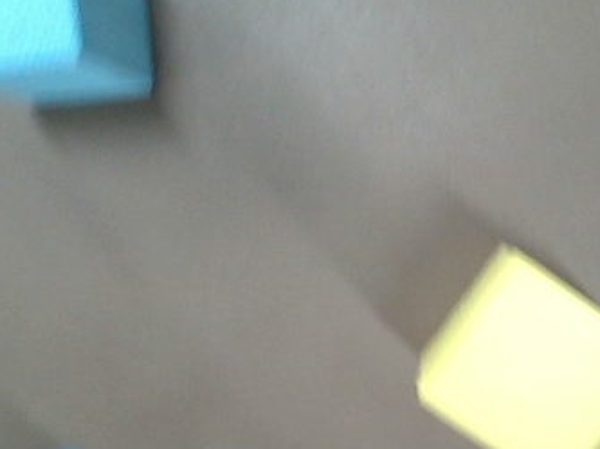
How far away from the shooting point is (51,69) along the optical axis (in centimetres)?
26.8

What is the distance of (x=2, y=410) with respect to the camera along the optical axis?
13.34 inches

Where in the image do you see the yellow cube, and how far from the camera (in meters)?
[539, 370], 0.226 meters

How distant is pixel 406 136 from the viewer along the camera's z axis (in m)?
0.295

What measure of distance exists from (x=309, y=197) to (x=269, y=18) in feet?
0.250

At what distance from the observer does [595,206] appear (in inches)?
10.93

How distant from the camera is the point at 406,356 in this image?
296 mm

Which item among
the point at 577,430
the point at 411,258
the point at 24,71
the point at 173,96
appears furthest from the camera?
the point at 173,96

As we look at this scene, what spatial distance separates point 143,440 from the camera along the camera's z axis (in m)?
0.323

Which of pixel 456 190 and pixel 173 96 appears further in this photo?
pixel 173 96

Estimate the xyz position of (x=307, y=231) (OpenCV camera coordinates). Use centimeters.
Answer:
(0.4, 0.4, 30.5)

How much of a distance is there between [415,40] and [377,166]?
53mm

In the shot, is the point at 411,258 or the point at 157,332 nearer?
the point at 411,258

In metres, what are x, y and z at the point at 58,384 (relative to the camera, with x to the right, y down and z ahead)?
(-0.112, 0.075, 0.332)

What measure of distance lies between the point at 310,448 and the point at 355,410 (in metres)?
0.027

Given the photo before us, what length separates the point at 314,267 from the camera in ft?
0.998

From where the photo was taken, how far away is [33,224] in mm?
333

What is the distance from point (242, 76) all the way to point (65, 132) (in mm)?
84
